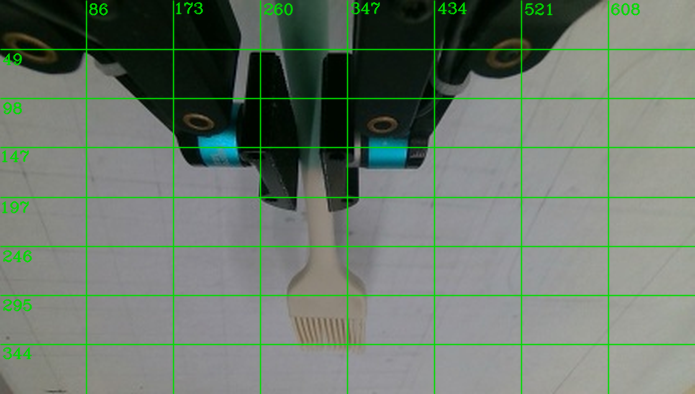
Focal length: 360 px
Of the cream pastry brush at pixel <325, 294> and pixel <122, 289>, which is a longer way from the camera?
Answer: pixel <122, 289>
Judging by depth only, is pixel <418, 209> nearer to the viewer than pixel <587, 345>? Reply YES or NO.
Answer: YES
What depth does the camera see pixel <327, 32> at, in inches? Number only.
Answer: 3.4
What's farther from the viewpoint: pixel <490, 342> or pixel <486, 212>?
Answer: pixel <490, 342>
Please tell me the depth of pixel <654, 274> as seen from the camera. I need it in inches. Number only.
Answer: 8.4
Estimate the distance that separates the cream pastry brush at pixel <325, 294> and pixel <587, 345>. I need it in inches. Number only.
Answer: 8.7
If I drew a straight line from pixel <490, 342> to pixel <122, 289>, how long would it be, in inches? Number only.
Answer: 8.7
